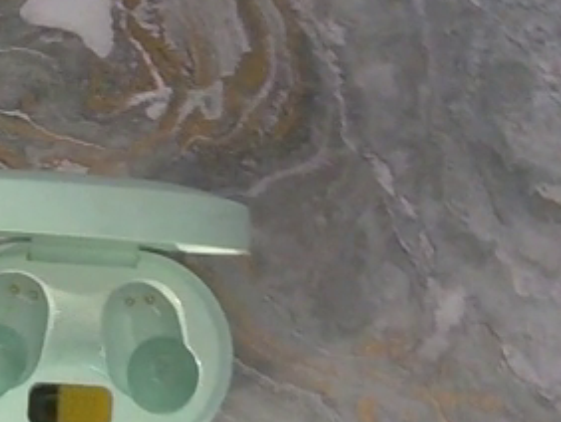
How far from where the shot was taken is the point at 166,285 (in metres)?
0.146

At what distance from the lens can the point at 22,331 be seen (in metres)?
0.142

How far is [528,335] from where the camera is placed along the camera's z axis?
0.175 m

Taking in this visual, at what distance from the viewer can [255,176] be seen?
16.9 cm

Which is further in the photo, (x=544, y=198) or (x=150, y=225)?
(x=544, y=198)

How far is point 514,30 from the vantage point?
0.182 m

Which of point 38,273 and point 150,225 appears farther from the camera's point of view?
point 38,273

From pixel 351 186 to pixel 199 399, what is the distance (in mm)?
58

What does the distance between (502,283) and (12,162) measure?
0.358 ft

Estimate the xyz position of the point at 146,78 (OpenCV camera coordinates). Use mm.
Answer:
(-29, -29, 168)

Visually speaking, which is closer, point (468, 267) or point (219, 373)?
point (219, 373)

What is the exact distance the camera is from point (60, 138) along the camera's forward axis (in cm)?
16.4

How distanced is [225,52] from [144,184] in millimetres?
60

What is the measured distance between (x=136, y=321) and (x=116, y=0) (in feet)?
0.235

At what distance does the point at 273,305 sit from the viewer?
16.7 cm

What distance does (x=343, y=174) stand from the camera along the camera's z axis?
0.565 ft

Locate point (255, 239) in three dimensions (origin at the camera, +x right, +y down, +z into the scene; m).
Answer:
(-0.006, 0.006, 0.168)
